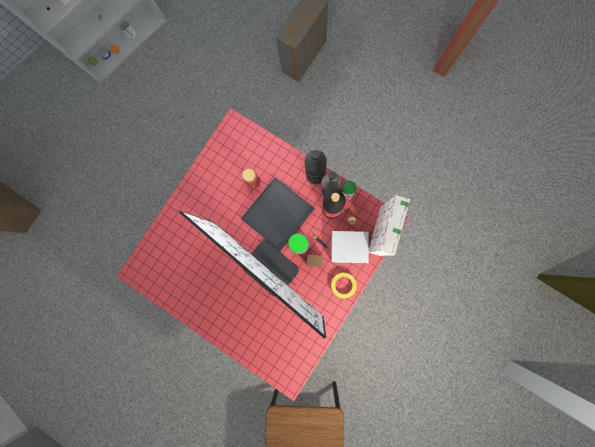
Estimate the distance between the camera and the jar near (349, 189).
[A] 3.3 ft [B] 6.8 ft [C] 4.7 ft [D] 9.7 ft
C
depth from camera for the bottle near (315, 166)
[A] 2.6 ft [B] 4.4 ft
B
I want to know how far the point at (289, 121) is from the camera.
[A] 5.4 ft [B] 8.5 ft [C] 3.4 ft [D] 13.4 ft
B
